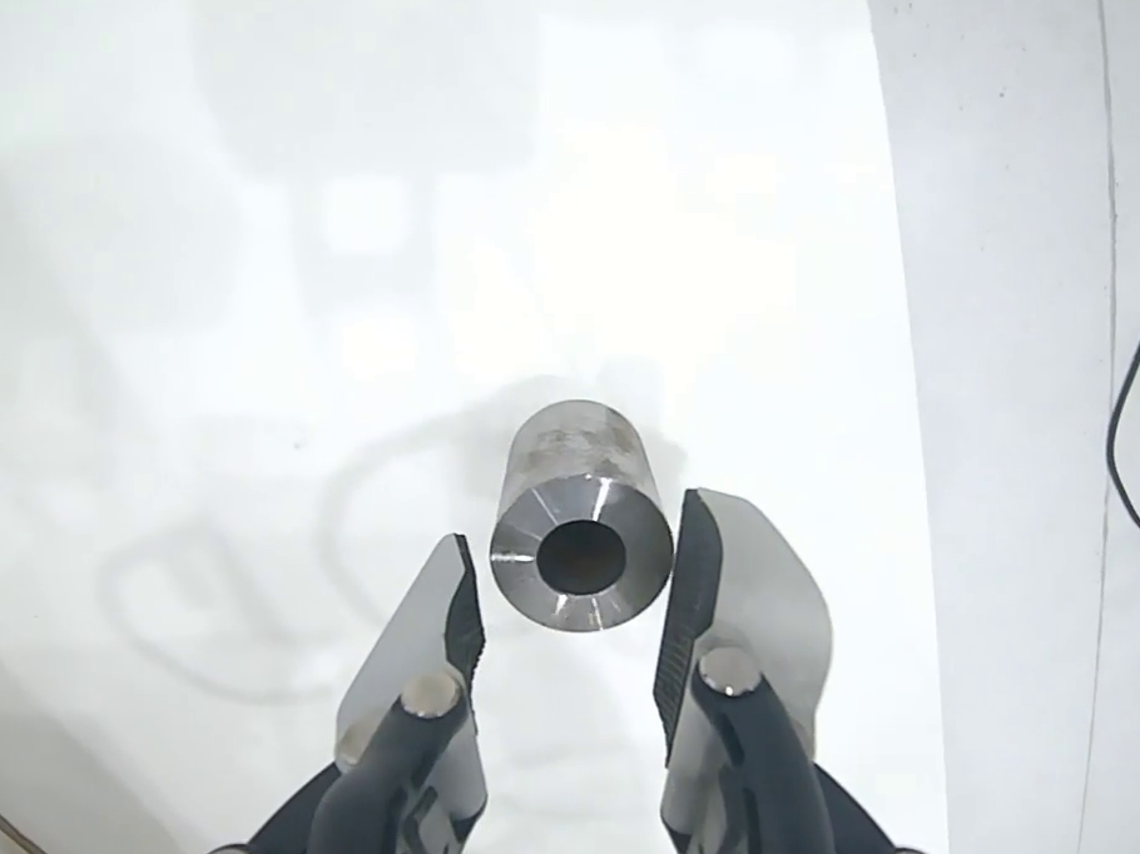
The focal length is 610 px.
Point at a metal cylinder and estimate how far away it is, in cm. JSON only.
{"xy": [584, 547], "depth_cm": 11.4}
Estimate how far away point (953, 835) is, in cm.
111.0
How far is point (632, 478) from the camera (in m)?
0.115
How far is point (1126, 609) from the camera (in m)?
0.886
